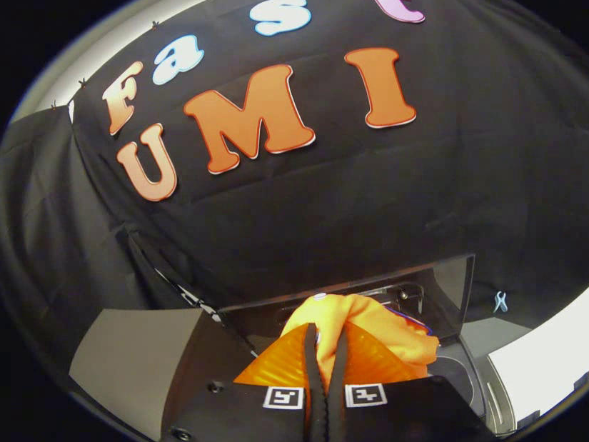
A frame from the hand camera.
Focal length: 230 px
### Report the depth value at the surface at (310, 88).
Around 61.6 centimeters

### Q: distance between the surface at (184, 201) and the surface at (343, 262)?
Around 69.5 centimeters

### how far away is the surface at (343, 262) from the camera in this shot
Around 89.1 centimeters

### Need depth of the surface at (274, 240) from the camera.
Around 89.4 centimeters

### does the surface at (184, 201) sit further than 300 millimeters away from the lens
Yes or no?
Yes

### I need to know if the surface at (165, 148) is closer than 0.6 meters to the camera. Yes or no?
No

